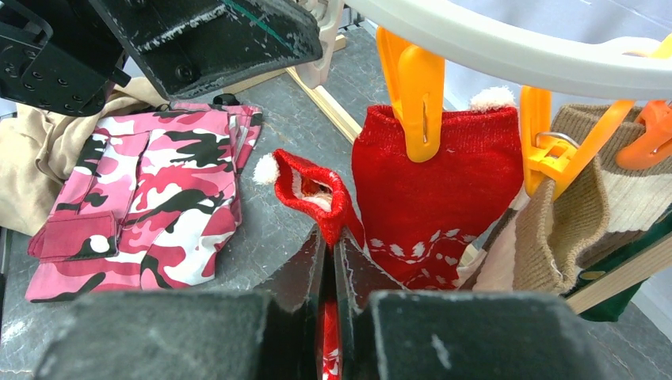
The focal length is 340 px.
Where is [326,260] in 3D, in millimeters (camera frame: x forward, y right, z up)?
(106, -3, -21)

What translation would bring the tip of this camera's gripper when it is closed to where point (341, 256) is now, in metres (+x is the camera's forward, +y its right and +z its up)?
(-0.046, 0.004, -0.003)

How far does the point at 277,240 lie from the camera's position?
470mm

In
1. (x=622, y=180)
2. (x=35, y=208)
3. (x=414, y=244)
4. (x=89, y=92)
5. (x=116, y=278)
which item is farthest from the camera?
(x=35, y=208)

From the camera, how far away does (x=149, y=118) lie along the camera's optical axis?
1.827 feet

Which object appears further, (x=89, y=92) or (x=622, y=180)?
(x=89, y=92)

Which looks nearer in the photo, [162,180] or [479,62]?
[479,62]

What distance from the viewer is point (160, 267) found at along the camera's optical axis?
41.9cm

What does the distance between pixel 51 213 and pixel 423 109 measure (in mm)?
554

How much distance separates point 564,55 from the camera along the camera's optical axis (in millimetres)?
84

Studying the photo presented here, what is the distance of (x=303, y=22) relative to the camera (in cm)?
10.6

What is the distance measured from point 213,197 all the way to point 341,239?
16.17 inches

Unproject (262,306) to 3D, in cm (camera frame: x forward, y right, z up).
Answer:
(3.3, -0.7, -1.1)

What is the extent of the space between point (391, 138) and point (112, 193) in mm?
485

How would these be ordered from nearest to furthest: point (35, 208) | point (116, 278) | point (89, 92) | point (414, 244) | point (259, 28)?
point (259, 28) → point (414, 244) → point (89, 92) → point (116, 278) → point (35, 208)

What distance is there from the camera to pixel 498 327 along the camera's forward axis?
3.2 cm

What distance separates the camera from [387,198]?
0.17 meters

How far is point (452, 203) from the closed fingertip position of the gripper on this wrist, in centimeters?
6.1

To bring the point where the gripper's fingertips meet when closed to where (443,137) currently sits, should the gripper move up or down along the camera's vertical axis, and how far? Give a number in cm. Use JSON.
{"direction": "up", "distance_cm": 3.9}

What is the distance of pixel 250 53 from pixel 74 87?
183 mm

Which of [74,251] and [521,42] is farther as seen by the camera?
[74,251]

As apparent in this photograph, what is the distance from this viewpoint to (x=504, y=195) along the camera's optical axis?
0.16m

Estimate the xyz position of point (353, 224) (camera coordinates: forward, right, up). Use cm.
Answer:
(13.4, 0.8, -1.3)

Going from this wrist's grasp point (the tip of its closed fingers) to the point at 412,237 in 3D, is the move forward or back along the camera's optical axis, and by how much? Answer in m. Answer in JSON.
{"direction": "forward", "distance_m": 0.035}

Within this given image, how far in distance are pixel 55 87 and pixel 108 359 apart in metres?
0.28

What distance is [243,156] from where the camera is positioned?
1.814 ft

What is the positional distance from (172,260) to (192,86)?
0.34m
